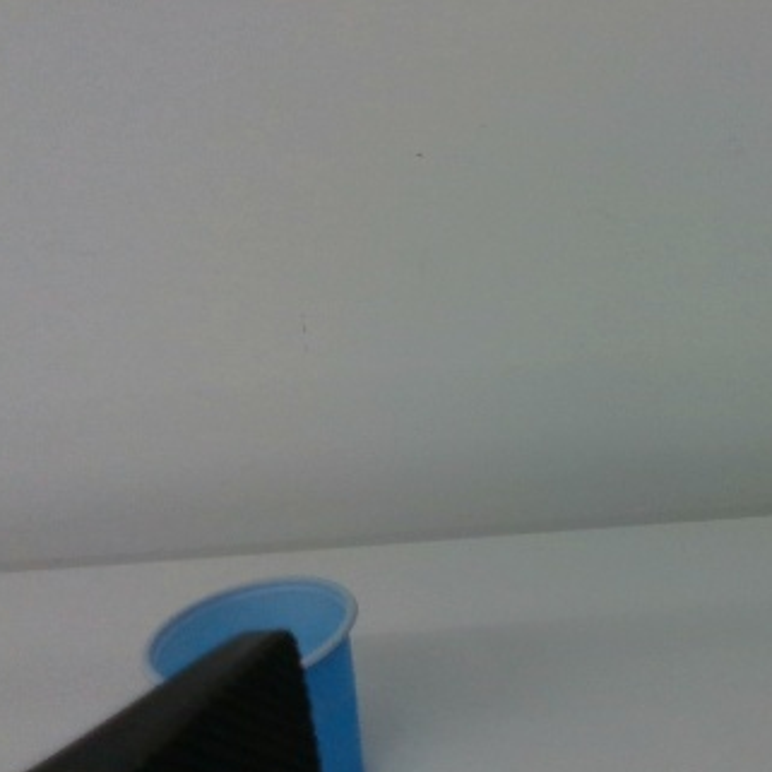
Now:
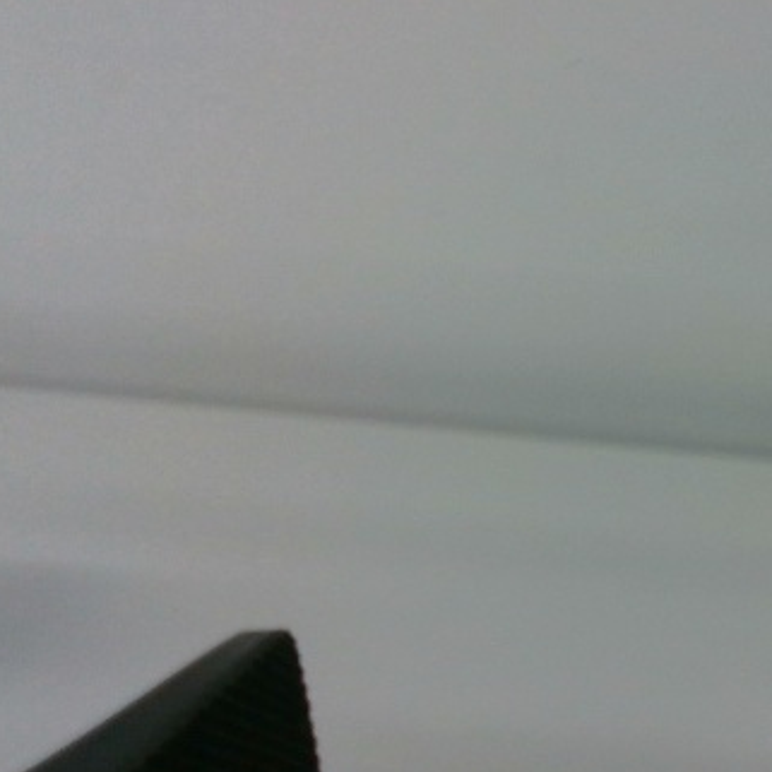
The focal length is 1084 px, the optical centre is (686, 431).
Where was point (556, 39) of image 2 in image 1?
[412, 117]
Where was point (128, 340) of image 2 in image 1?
[11, 501]
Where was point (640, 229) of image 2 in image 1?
[530, 296]
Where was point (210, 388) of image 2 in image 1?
[105, 538]
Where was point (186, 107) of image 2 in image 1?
[40, 245]
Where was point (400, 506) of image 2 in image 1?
hidden
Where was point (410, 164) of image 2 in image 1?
[282, 268]
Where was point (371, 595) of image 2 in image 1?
hidden
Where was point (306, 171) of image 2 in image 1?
[175, 292]
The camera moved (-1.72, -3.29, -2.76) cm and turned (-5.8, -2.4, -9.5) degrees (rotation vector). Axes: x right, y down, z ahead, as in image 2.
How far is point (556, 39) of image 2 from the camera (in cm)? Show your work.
Match in image 1: (412, 117)
Lens distortion: small
With the camera's turn undone = (412, 117) rotated by (5.8, 2.4, 9.5) degrees = (517, -41)
Parallax in y = -41 - 39 = -80 px
Pixels from centre = -41 - 431 = -472 px
Depth = (focal length × move down - pixels from centre × move ahead) / parallax = (1084 × (-3.29) - (-472) × (-2.76)) / (-80) = (-3566.36 - 1302.72) / (-80) = -4869.08 / (-80) = 60.9 cm
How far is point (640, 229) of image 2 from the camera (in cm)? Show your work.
Match in image 1: (530, 296)
Lens distortion: small
With the camera's turn undone = (530, 296) rotated by (5.8, 2.4, 9.5) degrees = (607, 163)
Parallax in y = 163 - 229 = -66 px
Pixels from centre = 163 - 431 = -268 px
Depth = (focal length × move down - pixels from centre × move ahead) / parallax = (1084 × (-3.29) - (-268) × (-2.76)) / (-66) = (-3566.36 - 739.68) / (-66) = -4306.04 / (-66) = 65.2 cm
